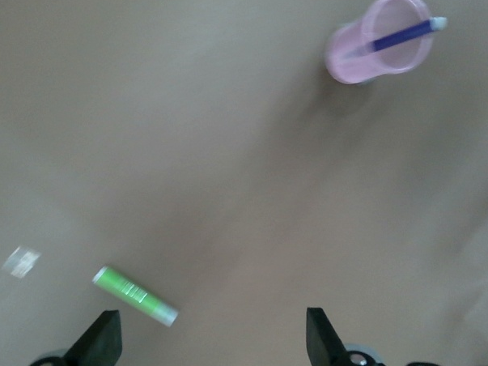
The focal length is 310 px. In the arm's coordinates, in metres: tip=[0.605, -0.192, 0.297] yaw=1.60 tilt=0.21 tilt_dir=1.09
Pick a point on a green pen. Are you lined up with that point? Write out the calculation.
Green pen: pixel (135, 296)
Going straight down, the gripper lands at: (188, 200)
Gap right in the picture ≈ -0.084 m
Gap up in the picture ≈ -0.138 m
Picture right, in the arm's axes = (cos(yaw), sin(yaw)) = (cos(1.60), sin(1.60)) = (-0.029, 1.000)
Picture up, in the arm's axes = (-sin(yaw), cos(yaw)) = (-1.000, -0.029)
Move = gap right × picture right + gap up × picture up = -0.084 × (-0.029, 1.000) + (-0.138) × (-1.000, -0.029) = (0.140, -0.080) m
New position = tip + move = (0.605, -0.192) + (0.140, -0.080) = (0.745, -0.272) m
Length of the move = √(0.140² + (-0.080)²) = 0.161 m
Lined up (within 0.02 m)? 0.161 ≥ 0.02, so no
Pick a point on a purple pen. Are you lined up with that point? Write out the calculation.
Purple pen: pixel (399, 36)
Going straight down, the gripper lands at: (188, 200)
Gap right in the picture ≈ 0.259 m
Gap up in the picture ≈ 0.208 m
Picture right, in the arm's axes = (cos(yaw), sin(yaw)) = (cos(1.60), sin(1.60)) = (-0.029, 1.000)
Picture up, in the arm's axes = (-sin(yaw), cos(yaw)) = (-1.000, -0.029)
Move = gap right × picture right + gap up × picture up = 0.259 × (-0.029, 1.000) + 0.208 × (-1.000, -0.029) = (-0.216, 0.253) m
New position = tip + move = (0.605, -0.192) + (-0.216, 0.253) = (0.389, 0.061) m
Length of the move = √((-0.216)² + 0.253²) = 0.333 m
Lined up (within 0.02 m)? 0.333 ≥ 0.02, so no
